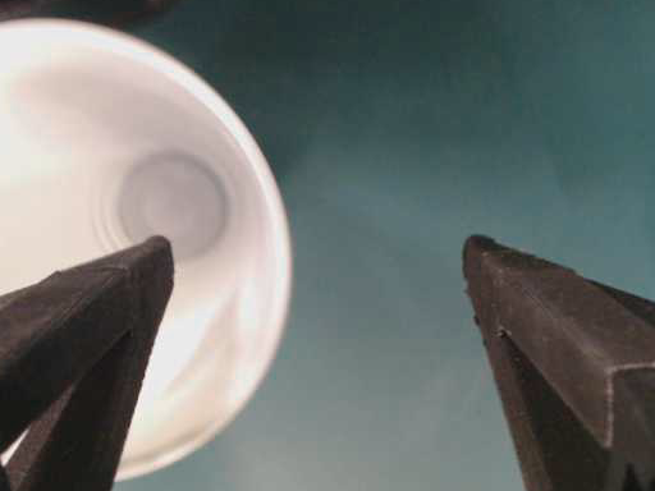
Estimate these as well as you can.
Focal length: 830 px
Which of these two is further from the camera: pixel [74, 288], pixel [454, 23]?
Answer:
pixel [454, 23]
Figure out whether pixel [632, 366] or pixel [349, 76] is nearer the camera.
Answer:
pixel [632, 366]
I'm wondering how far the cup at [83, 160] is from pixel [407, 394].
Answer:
around 105 mm
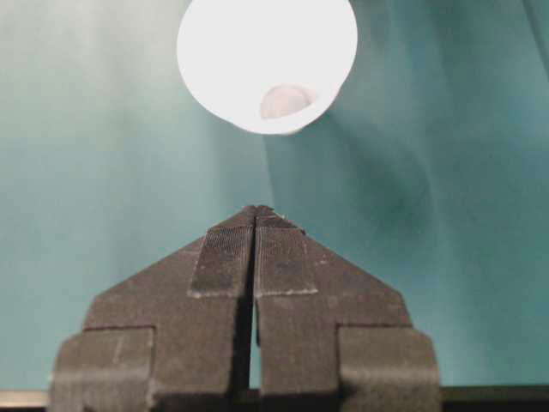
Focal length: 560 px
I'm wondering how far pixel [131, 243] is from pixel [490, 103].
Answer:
around 212 mm
